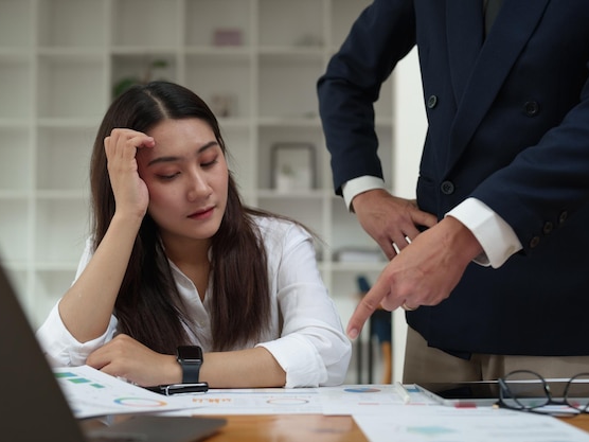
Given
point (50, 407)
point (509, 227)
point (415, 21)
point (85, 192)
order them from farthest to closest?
point (85, 192) → point (415, 21) → point (509, 227) → point (50, 407)

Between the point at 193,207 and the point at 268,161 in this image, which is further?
the point at 268,161

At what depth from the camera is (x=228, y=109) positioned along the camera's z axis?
5.47 m

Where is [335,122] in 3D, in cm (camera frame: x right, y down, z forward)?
(8, -20, 159)

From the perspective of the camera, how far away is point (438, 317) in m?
1.34

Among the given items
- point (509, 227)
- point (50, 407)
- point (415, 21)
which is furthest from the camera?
point (415, 21)

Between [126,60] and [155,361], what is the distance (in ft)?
15.3

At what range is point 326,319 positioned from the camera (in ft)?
5.01

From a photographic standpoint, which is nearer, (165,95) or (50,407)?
(50,407)

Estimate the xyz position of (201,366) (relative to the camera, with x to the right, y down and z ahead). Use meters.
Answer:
(-0.15, 0.23, 1.27)

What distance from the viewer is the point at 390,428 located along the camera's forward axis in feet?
2.71

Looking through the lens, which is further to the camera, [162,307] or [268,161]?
[268,161]

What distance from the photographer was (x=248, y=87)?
5.59m

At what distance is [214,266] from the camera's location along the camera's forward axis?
66.6 inches

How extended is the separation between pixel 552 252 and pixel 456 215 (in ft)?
0.99

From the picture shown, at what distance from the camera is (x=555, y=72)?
1220 mm

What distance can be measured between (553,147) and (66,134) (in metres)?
5.04

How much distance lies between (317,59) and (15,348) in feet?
16.7

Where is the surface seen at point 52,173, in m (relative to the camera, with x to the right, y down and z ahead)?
(-1.74, -0.34, 5.63)

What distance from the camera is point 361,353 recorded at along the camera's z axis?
5.45m

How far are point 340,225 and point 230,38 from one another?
1533 millimetres

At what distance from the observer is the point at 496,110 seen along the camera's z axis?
1267 mm

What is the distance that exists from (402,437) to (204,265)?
40.6 inches
